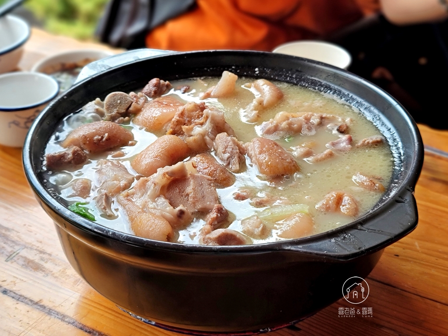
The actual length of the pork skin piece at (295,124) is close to 3 in.
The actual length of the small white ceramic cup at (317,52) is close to 4 in.
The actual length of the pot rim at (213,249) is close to 10 in.
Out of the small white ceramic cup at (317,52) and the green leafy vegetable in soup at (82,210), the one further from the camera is the small white ceramic cup.
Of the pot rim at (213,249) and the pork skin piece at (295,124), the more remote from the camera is the pork skin piece.
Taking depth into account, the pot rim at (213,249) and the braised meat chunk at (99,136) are 7 in apart.
